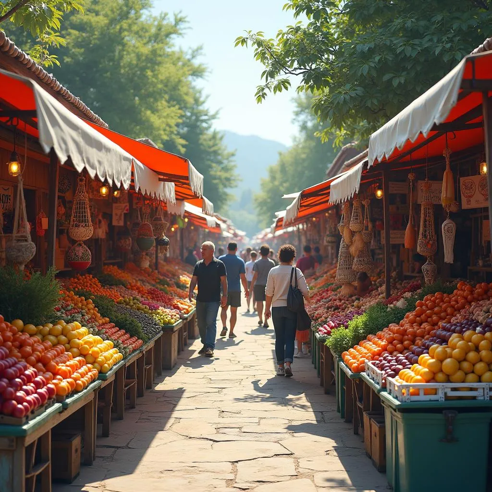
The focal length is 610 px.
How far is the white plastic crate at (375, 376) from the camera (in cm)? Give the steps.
Opposite edges: (364, 366), (385, 383)
Actual size ≈ 24.1 cm
Size in the image = √((385 − 364)² + (383 − 366)²) = 27 px
Distance from the camera = focal length × actual size / size in the image = 610 × 24.1 / 27 = 544.5 cm
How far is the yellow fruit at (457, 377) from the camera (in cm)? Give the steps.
Opposite edges: (449, 377), (465, 377)
Actual size ≈ 12.3 cm
Size in the image = 465 − 449 = 16 px
Distance from the camera = focal length × actual size / size in the image = 610 × 12.3 / 16 = 468.9 cm
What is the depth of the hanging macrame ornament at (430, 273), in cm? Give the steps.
Opposite edges: (427, 258), (433, 283)
Actual size ≈ 34.7 cm
Size in the image = √((433 − 427)² + (283 − 258)²) = 26 px
Distance from the camera = focal length × actual size / size in the image = 610 × 34.7 / 26 = 814.1 cm
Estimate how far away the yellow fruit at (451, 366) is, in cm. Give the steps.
Opposite edges: (450, 357), (450, 375)
Actual size ≈ 13.5 cm
Size in the image = 375 − 357 = 18 px
Distance from the camera = focal length × actual size / size in the image = 610 × 13.5 / 18 = 457.5 cm
